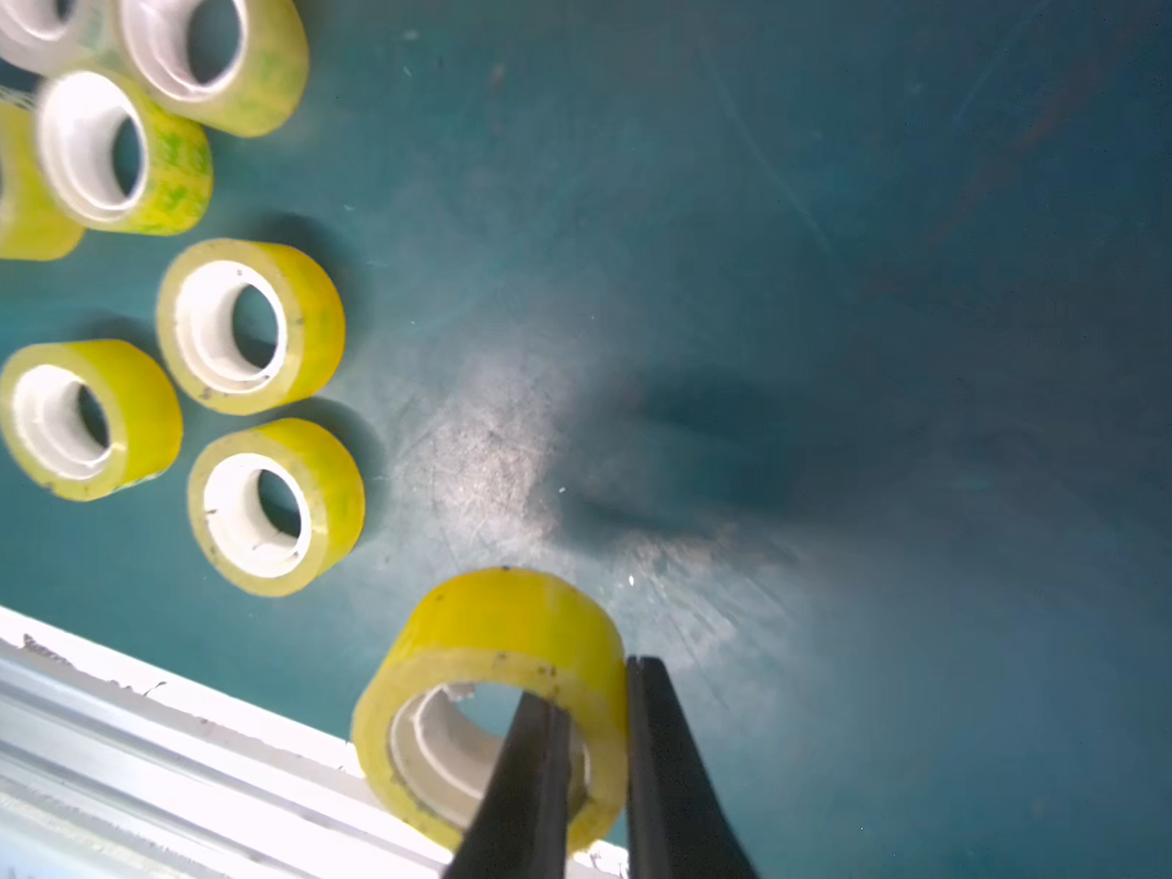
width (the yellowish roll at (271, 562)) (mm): 50
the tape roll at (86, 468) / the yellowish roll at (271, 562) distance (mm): 67
